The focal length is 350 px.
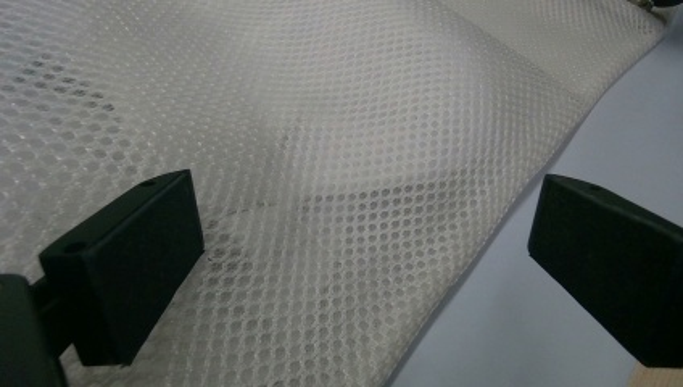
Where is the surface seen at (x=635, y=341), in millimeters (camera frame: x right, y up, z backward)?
(57, -29, -68)

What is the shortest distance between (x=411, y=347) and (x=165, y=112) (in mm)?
123

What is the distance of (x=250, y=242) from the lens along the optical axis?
0.386ft

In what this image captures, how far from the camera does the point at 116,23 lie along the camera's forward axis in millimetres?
138

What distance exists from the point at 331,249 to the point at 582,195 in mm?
77

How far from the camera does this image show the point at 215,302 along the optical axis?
103 mm

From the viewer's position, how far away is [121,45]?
0.443 feet

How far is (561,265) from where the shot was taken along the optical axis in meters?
0.085

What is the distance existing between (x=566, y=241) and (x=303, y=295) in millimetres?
77

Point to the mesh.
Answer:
(322, 121)

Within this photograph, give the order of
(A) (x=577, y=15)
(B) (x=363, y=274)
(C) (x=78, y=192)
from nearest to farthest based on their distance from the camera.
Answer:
(C) (x=78, y=192)
(B) (x=363, y=274)
(A) (x=577, y=15)

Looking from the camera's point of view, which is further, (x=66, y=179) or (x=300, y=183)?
(x=300, y=183)

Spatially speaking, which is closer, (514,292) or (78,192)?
(78,192)

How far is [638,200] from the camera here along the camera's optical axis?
16.7 centimetres

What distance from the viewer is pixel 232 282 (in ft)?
0.349

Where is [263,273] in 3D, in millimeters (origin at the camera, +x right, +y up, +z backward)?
(-26, -26, -115)

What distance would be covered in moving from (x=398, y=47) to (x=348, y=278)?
11.1cm

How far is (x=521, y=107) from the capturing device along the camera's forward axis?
157mm
